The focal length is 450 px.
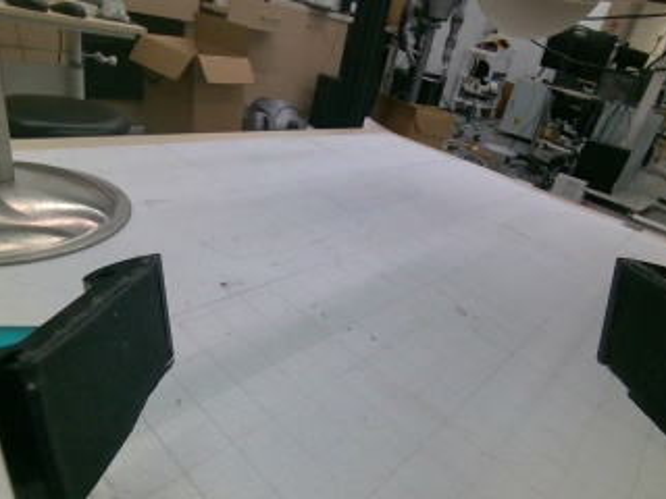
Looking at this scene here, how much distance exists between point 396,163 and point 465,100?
3.252 m

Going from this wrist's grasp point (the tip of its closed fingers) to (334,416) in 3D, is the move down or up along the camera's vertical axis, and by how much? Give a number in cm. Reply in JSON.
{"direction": "down", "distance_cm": 6.4}

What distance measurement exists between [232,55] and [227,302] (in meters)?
2.133

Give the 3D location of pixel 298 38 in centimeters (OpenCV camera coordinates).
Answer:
(-19.3, -119.0, 253.9)

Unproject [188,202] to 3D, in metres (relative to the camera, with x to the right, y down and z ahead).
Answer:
(-0.117, -0.038, 0.367)

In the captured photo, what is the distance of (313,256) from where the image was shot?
32.7 cm

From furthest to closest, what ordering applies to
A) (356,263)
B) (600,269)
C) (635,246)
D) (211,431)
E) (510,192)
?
(510,192)
(635,246)
(600,269)
(356,263)
(211,431)

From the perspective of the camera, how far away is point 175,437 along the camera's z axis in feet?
0.548

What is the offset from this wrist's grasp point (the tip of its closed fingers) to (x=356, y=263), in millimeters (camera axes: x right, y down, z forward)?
(6, 2, 219)

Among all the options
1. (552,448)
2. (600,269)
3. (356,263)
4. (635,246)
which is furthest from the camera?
(635,246)

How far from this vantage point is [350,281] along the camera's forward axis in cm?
30.4

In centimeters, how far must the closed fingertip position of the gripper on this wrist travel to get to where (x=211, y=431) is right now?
10.3

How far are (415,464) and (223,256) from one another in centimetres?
17.9

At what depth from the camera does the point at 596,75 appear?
2.988 meters

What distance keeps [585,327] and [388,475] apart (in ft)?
0.707

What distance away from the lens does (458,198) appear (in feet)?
1.817

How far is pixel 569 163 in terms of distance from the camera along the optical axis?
10.383 ft

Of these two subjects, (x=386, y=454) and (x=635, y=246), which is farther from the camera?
(x=635, y=246)

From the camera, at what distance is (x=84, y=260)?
26.0cm

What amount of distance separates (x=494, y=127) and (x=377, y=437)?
3699 millimetres

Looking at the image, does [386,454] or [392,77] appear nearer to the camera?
[386,454]

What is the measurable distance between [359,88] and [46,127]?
1503 mm

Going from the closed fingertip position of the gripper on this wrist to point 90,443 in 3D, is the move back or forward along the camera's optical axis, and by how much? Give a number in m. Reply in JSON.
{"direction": "back", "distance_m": 0.048}

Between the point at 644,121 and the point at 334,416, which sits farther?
the point at 644,121

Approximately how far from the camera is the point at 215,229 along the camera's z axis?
333 millimetres

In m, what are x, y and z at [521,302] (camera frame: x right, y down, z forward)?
(0.138, 0.039, 0.329)

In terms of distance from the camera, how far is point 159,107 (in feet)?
7.292
